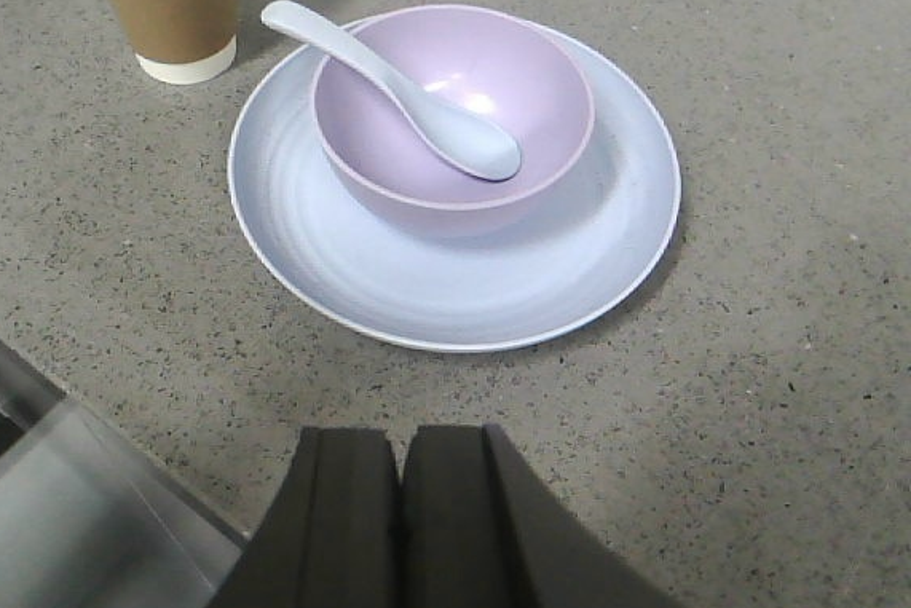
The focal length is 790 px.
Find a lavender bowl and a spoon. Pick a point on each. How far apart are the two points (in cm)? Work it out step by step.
Lavender bowl: pixel (487, 59), depth: about 42.2 cm
Spoon: pixel (461, 136), depth: about 41.9 cm
Difference across the image: about 4.3 cm
Depth difference = 42.2 - 41.9 = 0.3 cm
Distance = sqrt(difference across the image^2 + depth difference^2) = sqrt(4.3^2 + 0.3^2) = 4.3 cm
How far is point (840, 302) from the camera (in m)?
0.385
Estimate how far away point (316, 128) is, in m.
0.372
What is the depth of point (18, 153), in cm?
43.3
